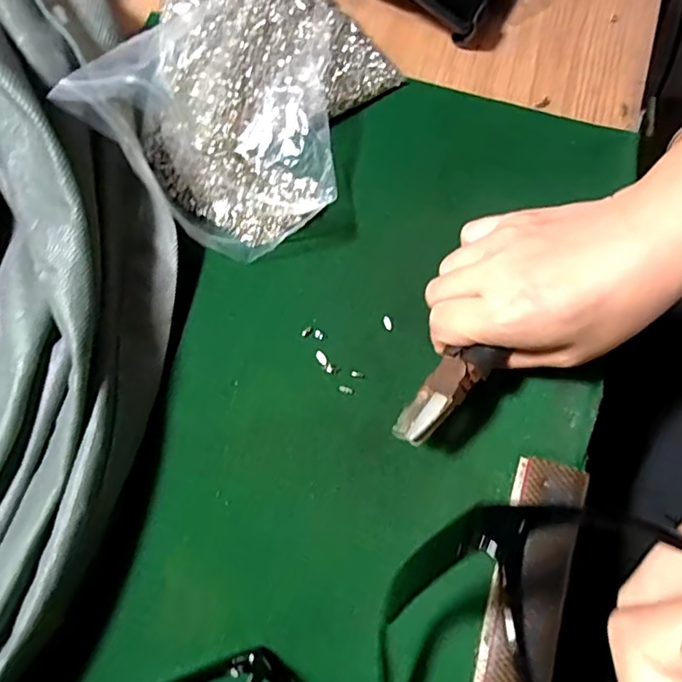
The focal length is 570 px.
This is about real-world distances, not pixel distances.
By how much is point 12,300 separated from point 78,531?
115 mm

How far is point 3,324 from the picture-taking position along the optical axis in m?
0.284

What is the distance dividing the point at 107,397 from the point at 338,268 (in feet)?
0.437

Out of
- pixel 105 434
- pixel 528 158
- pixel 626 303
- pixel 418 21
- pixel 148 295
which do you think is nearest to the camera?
pixel 626 303

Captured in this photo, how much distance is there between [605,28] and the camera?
0.351m

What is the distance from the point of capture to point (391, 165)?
328 mm

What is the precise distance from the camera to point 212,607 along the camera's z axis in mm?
275

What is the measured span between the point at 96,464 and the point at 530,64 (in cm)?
32.8

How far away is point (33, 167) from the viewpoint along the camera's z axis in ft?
0.884

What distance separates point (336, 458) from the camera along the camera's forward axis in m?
0.287

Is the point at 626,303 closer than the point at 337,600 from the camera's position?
Yes

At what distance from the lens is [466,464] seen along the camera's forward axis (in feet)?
0.935

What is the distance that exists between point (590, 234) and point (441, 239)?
94mm

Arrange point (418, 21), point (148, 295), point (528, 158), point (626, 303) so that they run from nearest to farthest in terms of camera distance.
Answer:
point (626, 303) → point (148, 295) → point (528, 158) → point (418, 21)

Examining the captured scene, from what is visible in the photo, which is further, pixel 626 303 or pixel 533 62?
pixel 533 62

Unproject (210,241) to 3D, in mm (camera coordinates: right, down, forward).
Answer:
(-71, -55, 312)

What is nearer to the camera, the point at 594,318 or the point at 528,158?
the point at 594,318

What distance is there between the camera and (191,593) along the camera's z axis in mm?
276

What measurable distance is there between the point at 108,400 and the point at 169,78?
18.6cm

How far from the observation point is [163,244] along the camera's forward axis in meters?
0.300

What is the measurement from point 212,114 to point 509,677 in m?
0.320

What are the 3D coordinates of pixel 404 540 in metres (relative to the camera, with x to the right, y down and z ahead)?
(0.030, 0.095, 0.276)

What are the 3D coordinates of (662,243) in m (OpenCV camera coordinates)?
(0.128, -0.039, 0.224)
